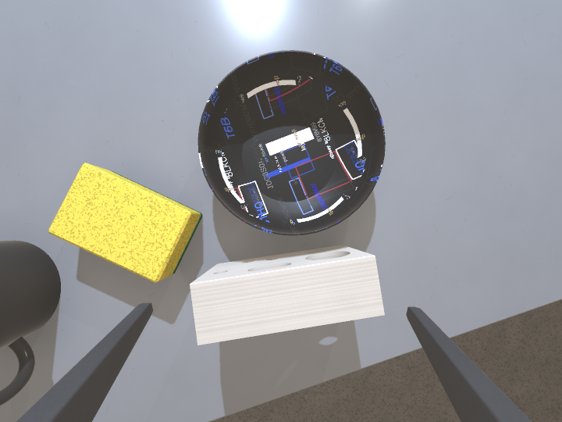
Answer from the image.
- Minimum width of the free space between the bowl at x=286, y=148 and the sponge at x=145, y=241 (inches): 1.0 inches
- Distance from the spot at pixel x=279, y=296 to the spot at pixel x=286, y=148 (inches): 5.6 inches
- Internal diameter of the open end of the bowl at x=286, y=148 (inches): 5.9 inches
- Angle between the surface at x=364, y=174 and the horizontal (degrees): 60 deg
